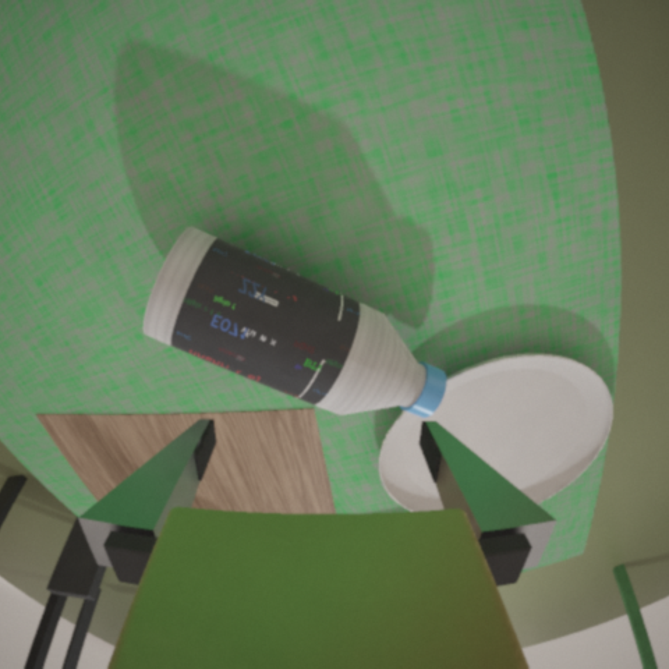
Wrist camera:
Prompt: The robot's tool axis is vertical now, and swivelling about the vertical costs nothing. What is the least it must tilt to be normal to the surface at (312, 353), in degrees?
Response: 25

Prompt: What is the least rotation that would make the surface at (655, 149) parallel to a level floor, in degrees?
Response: 0

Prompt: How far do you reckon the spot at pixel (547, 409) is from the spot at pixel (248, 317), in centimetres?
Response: 22.8

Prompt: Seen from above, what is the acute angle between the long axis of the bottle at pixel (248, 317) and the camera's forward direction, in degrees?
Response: 66

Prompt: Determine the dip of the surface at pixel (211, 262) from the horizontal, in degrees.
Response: 64

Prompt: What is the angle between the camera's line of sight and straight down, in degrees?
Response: 33

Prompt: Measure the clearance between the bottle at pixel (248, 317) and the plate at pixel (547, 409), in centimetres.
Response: 0.8

